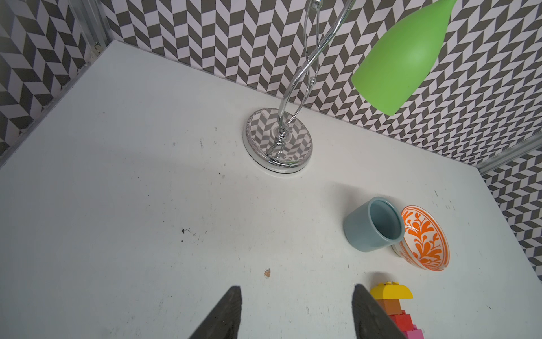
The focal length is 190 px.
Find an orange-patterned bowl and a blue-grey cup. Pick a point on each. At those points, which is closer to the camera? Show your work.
Orange-patterned bowl: at (422, 247), depth ≈ 38.7 cm
Blue-grey cup: at (364, 227), depth ≈ 31.3 cm
Depths: 31.3 < 38.7
Answer: blue-grey cup
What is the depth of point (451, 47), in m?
0.405
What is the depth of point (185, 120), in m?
0.347
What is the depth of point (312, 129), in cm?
46.6
